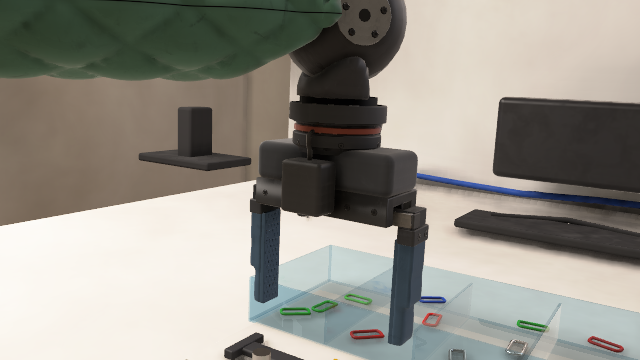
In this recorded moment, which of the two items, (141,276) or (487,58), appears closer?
(141,276)

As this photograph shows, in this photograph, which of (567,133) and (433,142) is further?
(433,142)

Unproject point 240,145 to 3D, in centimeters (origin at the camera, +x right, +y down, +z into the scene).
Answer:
(-44.0, -19.1, 310.4)

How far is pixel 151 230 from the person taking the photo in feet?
3.45

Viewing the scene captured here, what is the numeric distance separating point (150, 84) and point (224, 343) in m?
2.13

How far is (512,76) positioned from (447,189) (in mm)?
361

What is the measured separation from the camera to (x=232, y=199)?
4.461 ft

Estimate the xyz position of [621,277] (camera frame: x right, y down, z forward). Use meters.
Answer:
(0.481, 0.156, 0.894)

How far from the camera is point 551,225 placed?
1.10 m

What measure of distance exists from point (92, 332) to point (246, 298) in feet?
0.64

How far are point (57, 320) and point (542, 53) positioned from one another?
1287 millimetres

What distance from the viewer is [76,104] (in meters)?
2.24

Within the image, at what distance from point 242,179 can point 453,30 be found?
5.997 ft

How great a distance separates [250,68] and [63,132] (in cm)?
209.2

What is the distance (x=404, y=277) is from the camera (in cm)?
37.6

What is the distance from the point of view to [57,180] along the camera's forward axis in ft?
7.25

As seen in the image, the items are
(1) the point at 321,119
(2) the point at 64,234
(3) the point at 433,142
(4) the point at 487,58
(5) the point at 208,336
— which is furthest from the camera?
(3) the point at 433,142

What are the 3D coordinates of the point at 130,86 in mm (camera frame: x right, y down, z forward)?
(-827, -408, 2444)

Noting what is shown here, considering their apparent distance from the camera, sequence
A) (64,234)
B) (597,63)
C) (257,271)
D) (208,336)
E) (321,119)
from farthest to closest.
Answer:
1. (597,63)
2. (64,234)
3. (208,336)
4. (257,271)
5. (321,119)

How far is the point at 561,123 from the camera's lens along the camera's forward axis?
1175 millimetres

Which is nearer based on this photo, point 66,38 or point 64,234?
point 66,38

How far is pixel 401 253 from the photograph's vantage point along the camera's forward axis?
1.230 feet

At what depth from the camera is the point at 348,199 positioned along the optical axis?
0.38 metres
